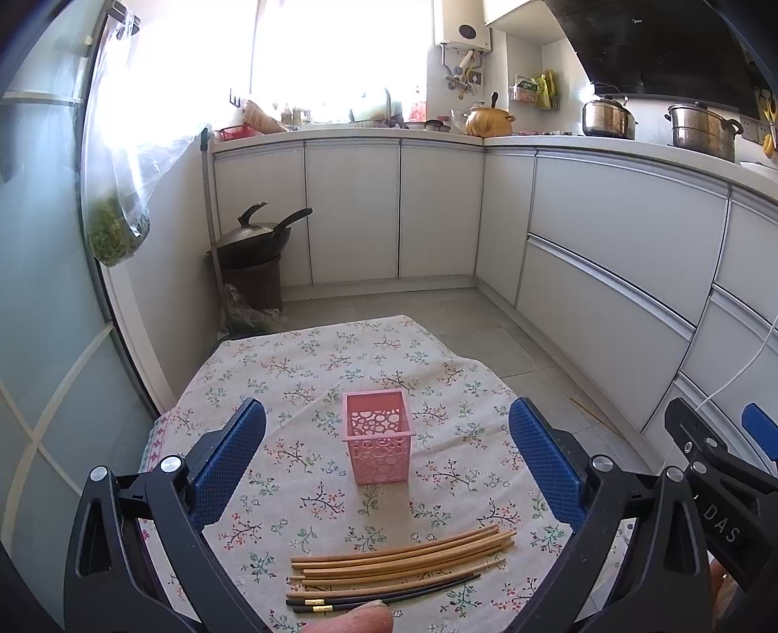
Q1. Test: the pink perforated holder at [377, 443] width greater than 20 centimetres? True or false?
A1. False

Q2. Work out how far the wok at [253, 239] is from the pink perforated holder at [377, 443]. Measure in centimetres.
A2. 82.9

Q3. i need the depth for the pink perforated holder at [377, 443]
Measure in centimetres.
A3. 29.8

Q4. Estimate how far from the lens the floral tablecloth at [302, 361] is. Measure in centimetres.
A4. 55.2

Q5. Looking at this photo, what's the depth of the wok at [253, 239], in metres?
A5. 0.888

